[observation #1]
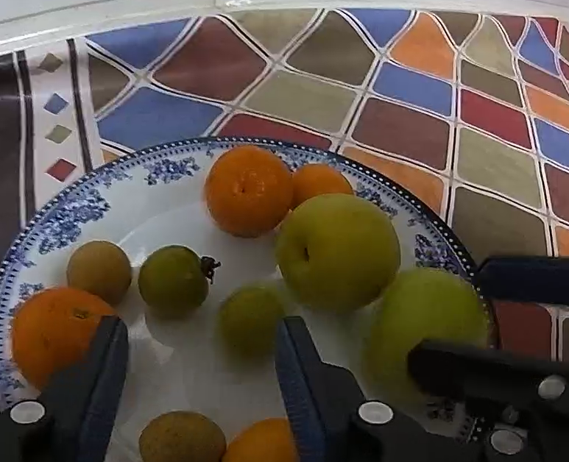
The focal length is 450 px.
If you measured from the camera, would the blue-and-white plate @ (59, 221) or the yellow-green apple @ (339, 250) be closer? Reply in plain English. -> In the depth comparison of the blue-and-white plate @ (59, 221) and the yellow-green apple @ (339, 250), the closer one is the yellow-green apple.
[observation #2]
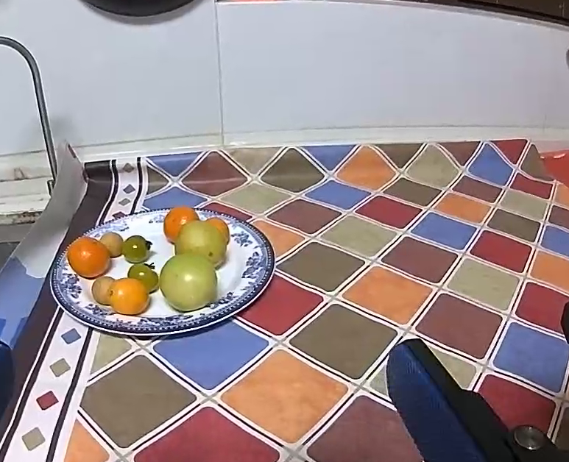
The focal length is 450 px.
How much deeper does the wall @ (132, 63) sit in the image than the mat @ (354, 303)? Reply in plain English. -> Compared with the mat @ (354, 303), the wall @ (132, 63) is farther from the lens by 5.9 inches.
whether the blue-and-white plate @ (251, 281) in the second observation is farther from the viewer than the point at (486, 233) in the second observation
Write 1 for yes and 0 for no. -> 0
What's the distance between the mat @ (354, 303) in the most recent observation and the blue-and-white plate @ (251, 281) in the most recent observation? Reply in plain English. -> The distance separating the mat @ (354, 303) in the most recent observation and the blue-and-white plate @ (251, 281) in the most recent observation is roughly 3.8 inches.
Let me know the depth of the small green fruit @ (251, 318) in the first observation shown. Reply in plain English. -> The small green fruit @ (251, 318) in the first observation shown is at a depth of 6.5 inches.
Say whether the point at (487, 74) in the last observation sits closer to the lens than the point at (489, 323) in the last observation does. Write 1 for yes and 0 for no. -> 0
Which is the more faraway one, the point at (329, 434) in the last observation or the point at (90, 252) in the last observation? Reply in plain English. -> Between the point at (329, 434) in the last observation and the point at (90, 252) in the last observation, the one lying at greater depth is the point at (90, 252) in the last observation.
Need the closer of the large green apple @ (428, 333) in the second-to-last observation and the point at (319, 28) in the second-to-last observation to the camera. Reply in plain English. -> Of the large green apple @ (428, 333) in the second-to-last observation and the point at (319, 28) in the second-to-last observation, the camera is closer to the large green apple @ (428, 333) in the second-to-last observation.
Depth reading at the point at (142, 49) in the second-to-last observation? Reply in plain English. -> In camera coordinates, the point at (142, 49) in the second-to-last observation has a depth of 11.5 inches.
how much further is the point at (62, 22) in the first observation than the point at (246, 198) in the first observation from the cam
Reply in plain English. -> The depth gap between the point at (246, 198) in the first observation and the farther point at (62, 22) in the first observation is 2.9 inches.
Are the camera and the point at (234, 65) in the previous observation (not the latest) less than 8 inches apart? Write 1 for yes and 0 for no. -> 0
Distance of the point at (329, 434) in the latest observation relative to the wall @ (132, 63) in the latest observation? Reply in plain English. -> The segment joining the wall @ (132, 63) in the latest observation and the point at (329, 434) in the latest observation has a length of 20.2 inches.
